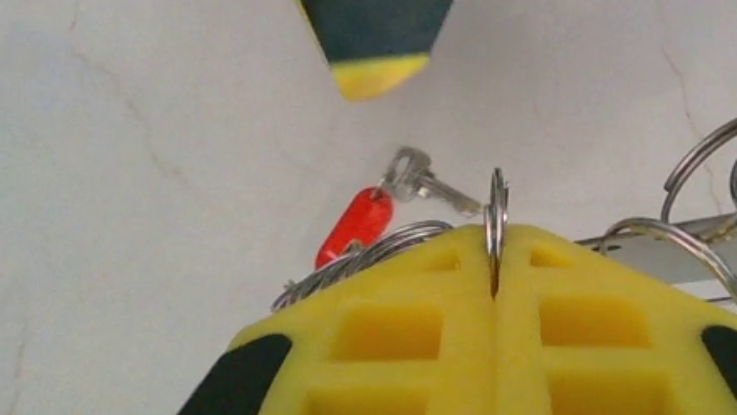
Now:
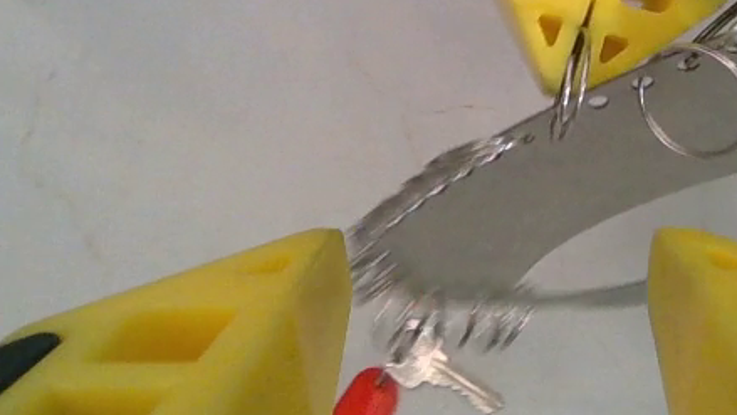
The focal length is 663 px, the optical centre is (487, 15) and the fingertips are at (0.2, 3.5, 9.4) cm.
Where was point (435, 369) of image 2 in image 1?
[424, 186]
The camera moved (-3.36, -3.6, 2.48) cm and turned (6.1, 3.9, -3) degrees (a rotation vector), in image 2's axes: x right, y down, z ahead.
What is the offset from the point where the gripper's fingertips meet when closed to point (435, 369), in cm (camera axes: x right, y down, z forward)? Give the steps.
Match in image 1: (424, 186)
Lens distortion: small
With the camera's turn undone = (424, 186) rotated by (-6.1, -3.9, 3) degrees = (364, 261)
Shift in y = 261 - 369 = -108 px
Pixels from centre = 261 - 15 = 246 px
Depth = (focal length * move down - pixels from centre * move ahead) / shift = (663 * (-3.6) - 246 * 2.48) / (-108) = (-2386.8 - 610.08) / (-108) = -2996.88 / (-108) = 27.7 cm
Right of the camera: about -2.2 cm
Down from the camera: about 14.9 cm
From the fingertips = (right, down, depth) - fingertips = (-2.2, 14.9, 27.7) - (0.2, 3.5, 9.4) = (-2.4, 11.4, 18.3) cm
Between the fingers? no
